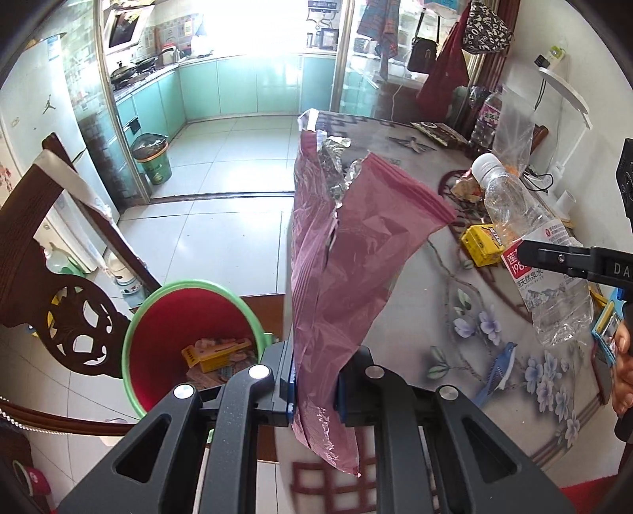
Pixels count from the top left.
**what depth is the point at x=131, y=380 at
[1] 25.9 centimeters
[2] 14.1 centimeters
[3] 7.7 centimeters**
[1]

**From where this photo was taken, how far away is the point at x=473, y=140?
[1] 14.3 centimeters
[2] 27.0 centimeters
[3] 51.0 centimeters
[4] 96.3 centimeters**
[3]

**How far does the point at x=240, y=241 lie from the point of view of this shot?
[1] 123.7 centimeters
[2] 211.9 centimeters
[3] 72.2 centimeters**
[1]

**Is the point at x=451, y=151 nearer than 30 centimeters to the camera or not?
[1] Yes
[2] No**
[2]

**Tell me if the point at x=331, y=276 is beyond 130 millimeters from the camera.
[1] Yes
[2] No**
[2]

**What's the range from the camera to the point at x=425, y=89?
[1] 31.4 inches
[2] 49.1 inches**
[1]

